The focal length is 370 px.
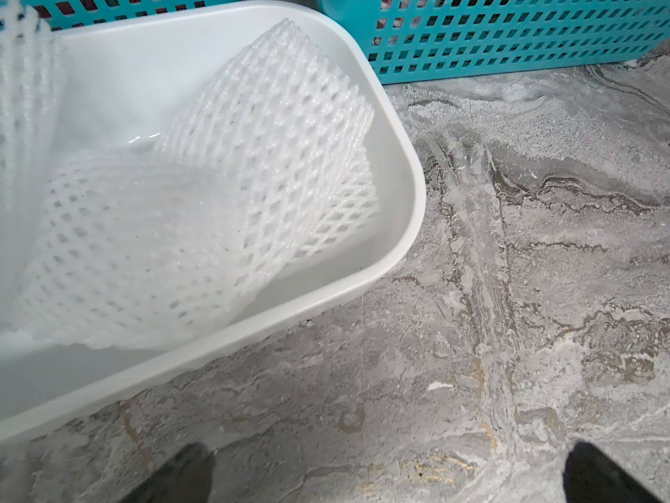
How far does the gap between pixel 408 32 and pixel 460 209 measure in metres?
0.112

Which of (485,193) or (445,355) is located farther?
(485,193)

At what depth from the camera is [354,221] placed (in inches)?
7.90

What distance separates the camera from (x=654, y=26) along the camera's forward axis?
256 mm

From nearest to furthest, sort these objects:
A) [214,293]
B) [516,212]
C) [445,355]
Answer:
[214,293], [445,355], [516,212]

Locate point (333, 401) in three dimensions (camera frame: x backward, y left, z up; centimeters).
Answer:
(-19.7, -0.1, -7.4)

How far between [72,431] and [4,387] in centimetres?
3.5

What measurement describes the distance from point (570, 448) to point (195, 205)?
0.224 meters

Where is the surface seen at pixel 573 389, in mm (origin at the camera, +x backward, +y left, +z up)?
(-196, -141, -76)

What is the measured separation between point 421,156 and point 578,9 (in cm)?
14.2

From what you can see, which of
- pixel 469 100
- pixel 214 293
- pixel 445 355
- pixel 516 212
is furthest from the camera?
pixel 469 100

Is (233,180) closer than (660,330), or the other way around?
(233,180)

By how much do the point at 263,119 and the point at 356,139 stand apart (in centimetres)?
4.3

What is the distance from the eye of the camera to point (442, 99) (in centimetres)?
27.7

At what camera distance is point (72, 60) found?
0.204m

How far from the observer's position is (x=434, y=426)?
7.51 inches

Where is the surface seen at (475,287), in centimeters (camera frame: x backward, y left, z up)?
(-22.0, -8.9, -2.1)

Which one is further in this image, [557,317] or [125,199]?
[557,317]

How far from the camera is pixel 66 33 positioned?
7.84 inches

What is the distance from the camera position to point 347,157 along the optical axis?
0.593 ft

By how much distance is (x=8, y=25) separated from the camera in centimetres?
17.1

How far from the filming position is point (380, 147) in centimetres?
18.7
